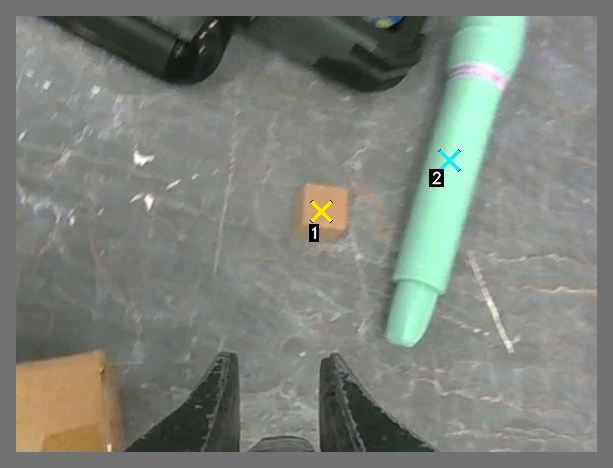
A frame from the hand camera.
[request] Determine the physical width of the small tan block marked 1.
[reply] Probably around 3.1 cm.
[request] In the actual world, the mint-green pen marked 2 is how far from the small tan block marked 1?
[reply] Roughly 8.7 cm in a straight line.
